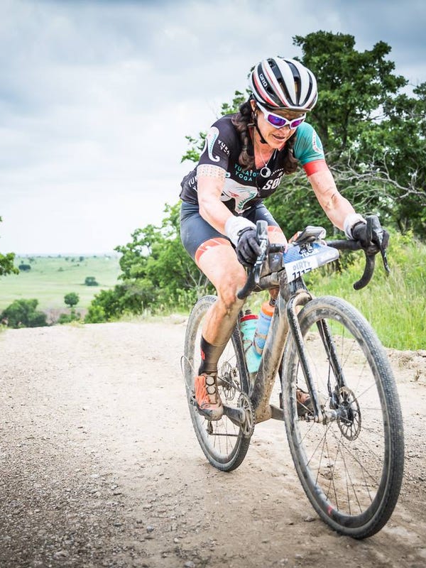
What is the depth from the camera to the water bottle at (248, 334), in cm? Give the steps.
Edges: (250, 309), (243, 349)
True size across the line of sight ≈ 29.0 cm
Apparent size = √((250 - 243)² + (349 - 309)²) = 41 px
Focal length ≈ 520 px
Distance = focal length × true size / apparent size = 520 × 29.0 / 41 = 367.8 cm
